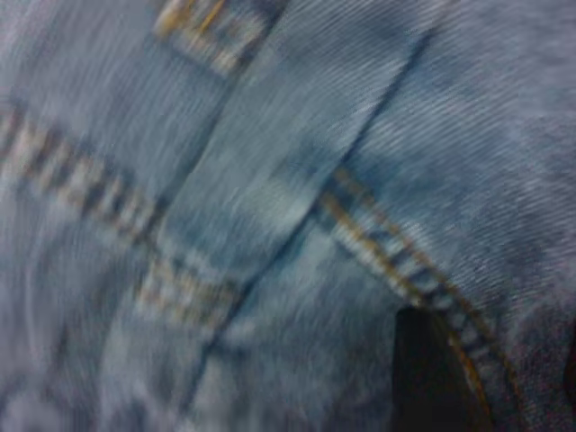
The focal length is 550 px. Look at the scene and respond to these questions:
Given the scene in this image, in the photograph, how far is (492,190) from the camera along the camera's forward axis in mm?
119

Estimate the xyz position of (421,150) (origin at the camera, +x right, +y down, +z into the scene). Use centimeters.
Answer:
(2.8, -1.6, 12.1)

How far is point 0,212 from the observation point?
0.14 m

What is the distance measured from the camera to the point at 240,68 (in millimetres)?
126

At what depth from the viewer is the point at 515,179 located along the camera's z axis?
0.12 metres

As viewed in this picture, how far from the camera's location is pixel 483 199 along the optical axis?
0.392ft

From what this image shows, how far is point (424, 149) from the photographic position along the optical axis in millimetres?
121

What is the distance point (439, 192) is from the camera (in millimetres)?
121

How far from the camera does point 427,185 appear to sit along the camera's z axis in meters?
0.12

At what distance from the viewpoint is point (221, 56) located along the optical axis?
0.13m

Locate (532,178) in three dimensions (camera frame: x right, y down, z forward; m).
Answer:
(0.050, -0.009, 0.117)
